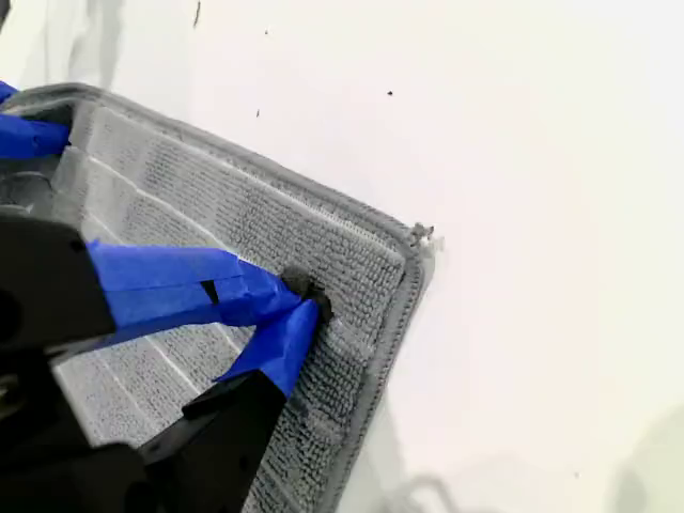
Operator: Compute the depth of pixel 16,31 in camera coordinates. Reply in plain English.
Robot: I'd estimate 12.8 inches.
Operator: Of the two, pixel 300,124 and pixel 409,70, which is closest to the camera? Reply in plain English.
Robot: Pixel 409,70 is closer to the camera.
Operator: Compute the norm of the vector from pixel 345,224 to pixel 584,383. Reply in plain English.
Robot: Roughly 2.7 inches.
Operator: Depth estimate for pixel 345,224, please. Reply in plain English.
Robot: It's about 5.2 inches away.
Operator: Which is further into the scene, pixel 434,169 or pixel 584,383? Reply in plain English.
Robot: Pixel 434,169 is the more distant one.
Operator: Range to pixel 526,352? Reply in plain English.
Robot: Its depth is about 3.9 inches.
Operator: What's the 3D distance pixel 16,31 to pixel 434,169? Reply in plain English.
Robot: 13.7 inches
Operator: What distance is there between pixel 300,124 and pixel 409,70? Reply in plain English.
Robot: Best guess: 1.5 inches.
